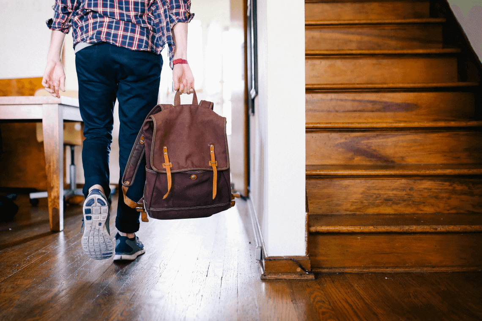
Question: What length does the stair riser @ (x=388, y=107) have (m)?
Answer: 0.90

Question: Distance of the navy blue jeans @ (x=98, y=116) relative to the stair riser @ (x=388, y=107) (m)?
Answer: 1.48

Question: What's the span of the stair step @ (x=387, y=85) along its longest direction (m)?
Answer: 0.89

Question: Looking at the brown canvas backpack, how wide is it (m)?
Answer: 0.40

